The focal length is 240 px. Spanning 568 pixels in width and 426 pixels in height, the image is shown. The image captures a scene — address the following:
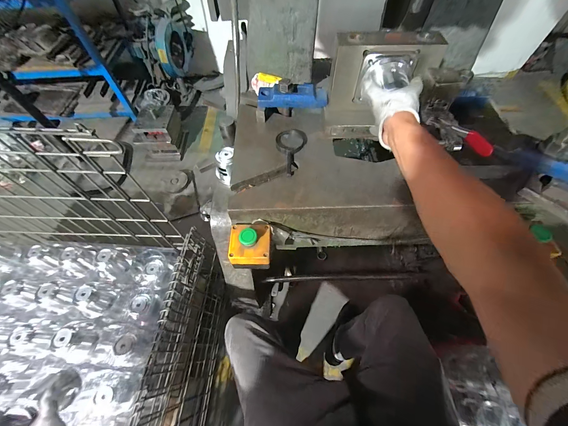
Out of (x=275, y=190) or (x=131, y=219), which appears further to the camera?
(x=131, y=219)

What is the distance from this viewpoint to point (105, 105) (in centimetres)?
155.2

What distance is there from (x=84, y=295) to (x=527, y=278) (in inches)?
33.74

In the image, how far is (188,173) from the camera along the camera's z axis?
4.702 feet

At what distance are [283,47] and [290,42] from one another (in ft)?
0.06

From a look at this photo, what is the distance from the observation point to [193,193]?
54.94 inches

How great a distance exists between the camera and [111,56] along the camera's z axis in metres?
1.39

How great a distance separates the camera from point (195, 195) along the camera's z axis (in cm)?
138.9

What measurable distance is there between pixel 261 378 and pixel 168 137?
4.285 ft

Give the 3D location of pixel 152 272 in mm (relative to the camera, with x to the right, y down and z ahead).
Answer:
(-406, 183, 742)

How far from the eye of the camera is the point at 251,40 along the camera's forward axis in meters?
0.56

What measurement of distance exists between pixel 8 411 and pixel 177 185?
3.612 ft

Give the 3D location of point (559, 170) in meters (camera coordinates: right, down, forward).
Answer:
(0.477, -0.074, 0.417)

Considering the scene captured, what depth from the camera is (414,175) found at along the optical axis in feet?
1.06

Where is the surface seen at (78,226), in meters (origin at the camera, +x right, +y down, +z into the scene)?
(-0.621, 0.040, 0.728)

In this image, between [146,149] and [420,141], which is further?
[146,149]

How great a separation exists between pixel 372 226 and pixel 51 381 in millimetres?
708

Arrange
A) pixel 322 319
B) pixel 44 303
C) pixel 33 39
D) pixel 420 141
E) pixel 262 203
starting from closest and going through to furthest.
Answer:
pixel 420 141 → pixel 262 203 → pixel 44 303 → pixel 322 319 → pixel 33 39

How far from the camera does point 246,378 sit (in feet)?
1.74

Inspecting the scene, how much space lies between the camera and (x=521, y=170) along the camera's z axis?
1.436ft

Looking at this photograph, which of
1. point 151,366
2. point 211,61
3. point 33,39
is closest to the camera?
point 151,366

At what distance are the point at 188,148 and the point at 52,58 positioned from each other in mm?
750
